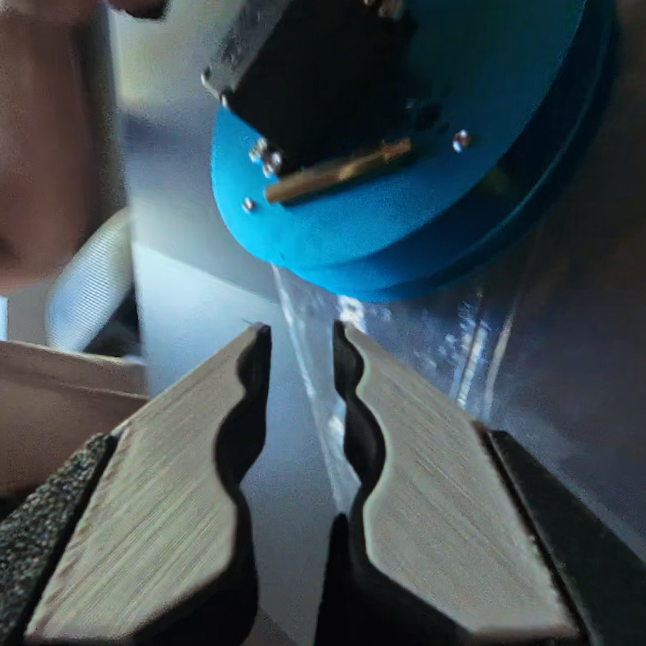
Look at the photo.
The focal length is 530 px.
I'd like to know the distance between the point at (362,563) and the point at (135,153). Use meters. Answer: 0.313 m
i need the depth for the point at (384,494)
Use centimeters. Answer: 8.0 cm
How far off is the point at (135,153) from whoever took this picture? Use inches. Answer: 12.9 in
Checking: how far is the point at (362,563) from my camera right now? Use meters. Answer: 0.069 m
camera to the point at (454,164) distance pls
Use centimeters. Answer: 13.2 cm
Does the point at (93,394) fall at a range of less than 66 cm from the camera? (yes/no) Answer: Yes
